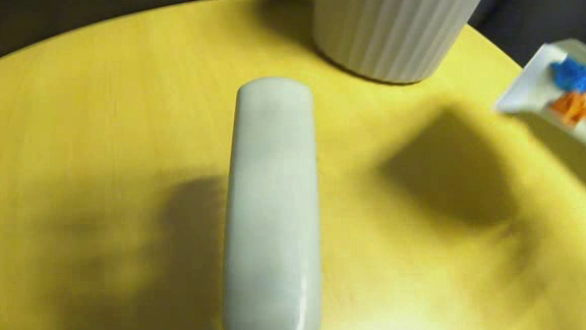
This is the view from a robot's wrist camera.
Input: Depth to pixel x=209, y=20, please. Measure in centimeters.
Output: About 39.7 centimeters.
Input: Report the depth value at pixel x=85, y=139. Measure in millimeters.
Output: About 267 millimeters.
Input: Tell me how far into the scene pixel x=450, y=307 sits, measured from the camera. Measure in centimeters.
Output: About 21.8 centimeters.
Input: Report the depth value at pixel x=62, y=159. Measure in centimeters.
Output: About 25.0 centimeters.
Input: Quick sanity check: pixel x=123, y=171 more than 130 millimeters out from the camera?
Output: Yes.
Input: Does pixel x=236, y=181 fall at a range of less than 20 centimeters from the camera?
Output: Yes.
